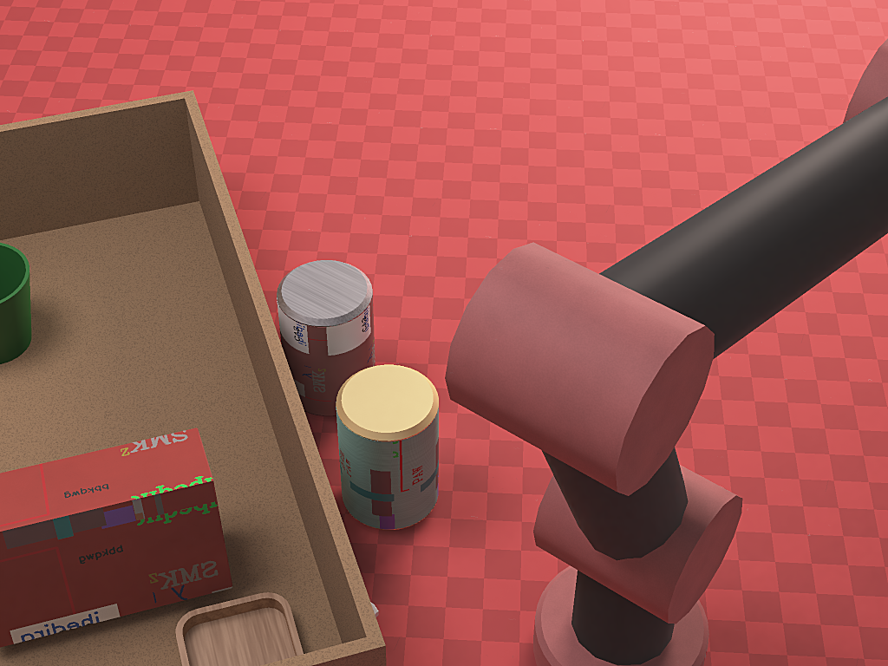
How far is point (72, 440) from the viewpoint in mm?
1188

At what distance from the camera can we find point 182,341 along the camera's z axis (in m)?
1.267

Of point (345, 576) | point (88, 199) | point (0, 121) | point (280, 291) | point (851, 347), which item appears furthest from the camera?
point (0, 121)

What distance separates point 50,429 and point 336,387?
0.232m

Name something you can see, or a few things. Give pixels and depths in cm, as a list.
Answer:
- can (388,446): 105.8 cm

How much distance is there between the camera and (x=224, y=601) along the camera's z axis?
108.1cm

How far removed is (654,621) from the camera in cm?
97.7

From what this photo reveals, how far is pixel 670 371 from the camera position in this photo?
27.50 inches

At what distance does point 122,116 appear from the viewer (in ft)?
4.284

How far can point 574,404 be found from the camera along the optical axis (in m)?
0.696

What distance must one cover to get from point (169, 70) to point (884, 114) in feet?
2.825

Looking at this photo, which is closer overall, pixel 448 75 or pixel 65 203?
pixel 65 203

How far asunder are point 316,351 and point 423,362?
130mm

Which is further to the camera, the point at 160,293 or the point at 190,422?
the point at 160,293

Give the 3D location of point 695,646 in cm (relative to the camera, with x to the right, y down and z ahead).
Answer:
(17.1, 21.3, 101.9)

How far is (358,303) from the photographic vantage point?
3.761 ft

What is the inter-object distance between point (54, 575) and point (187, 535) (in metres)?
0.093

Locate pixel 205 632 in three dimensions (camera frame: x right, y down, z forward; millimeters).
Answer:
(-168, 211, 1059)
